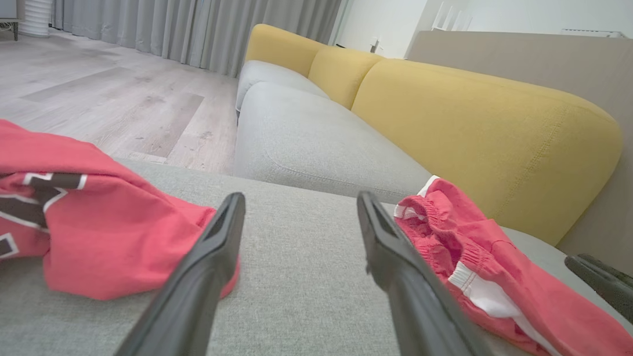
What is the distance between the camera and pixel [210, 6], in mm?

Maybe 2989 millimeters.

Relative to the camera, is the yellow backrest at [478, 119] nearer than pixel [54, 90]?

yes

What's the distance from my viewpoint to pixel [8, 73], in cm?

133.7 centimeters, roughly.

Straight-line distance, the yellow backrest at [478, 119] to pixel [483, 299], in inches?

Around 29.2 inches.

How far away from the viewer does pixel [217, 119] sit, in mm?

That's 1764 millimeters.

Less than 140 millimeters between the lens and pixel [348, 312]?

no

